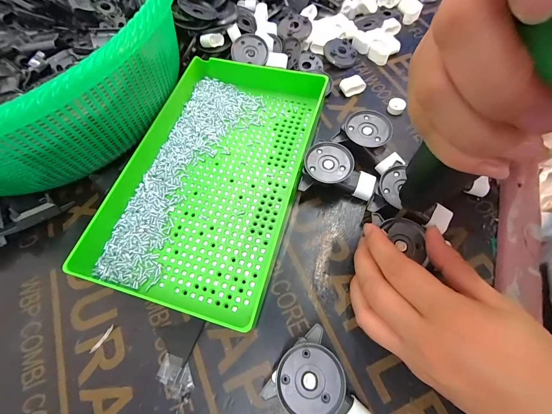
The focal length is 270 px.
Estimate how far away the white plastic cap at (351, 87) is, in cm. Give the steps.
Edges: (340, 90), (364, 81)
Physical size ~ 2.9 cm
Apparent size = sqrt((364 - 340)**2 + (90 - 81)**2) = 26 px
Depth = focal length * physical size / apparent size = 270 * 2.9 / 26 = 30.1 cm
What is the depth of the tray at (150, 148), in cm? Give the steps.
Edges: (239, 64), (159, 305)
Physical size ~ 23.6 cm
Apparent size = sqrt((239 - 159)**2 + (305 - 64)**2) = 254 px
Depth = focal length * physical size / apparent size = 270 * 23.6 / 254 = 25.1 cm
